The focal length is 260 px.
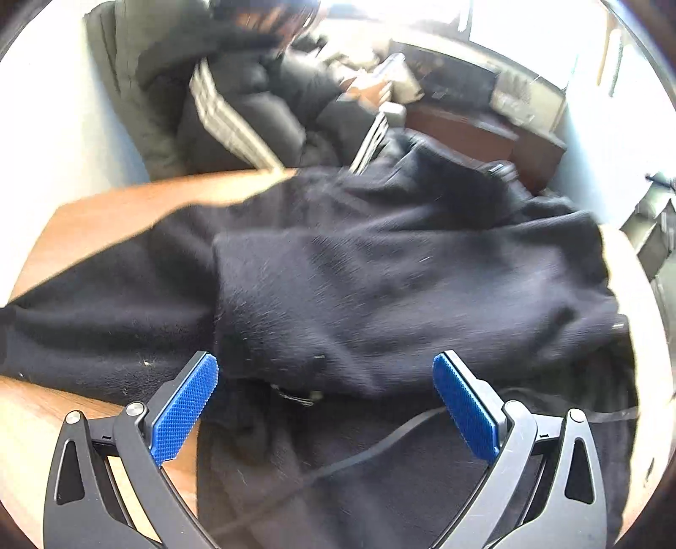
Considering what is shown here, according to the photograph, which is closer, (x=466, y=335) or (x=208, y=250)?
(x=466, y=335)

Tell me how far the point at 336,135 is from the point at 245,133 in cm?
17.4

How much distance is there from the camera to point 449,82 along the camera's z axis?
869mm

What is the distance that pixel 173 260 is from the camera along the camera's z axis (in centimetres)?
22.3

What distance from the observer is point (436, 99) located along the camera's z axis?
37.41 inches

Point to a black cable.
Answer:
(379, 447)

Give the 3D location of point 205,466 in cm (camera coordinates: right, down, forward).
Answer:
(-8.6, 13.3, 13.3)

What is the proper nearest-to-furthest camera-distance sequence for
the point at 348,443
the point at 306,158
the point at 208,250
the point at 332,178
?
the point at 348,443 → the point at 208,250 → the point at 332,178 → the point at 306,158

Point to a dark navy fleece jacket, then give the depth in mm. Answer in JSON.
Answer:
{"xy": [379, 270], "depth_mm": 191}

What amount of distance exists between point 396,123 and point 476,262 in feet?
2.534

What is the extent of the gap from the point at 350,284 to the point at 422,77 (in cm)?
122.3

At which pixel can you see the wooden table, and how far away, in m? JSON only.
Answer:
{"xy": [110, 211], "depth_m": 0.288}

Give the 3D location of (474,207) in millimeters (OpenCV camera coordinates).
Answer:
(170, -81, 259)

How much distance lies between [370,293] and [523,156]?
1621 millimetres

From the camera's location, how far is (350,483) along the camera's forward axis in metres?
0.136

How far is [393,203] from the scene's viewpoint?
27.6 cm

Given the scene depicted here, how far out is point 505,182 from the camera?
241 mm

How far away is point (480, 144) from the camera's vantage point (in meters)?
1.024

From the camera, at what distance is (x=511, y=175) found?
25.1 cm

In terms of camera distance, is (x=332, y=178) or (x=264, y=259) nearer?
(x=264, y=259)
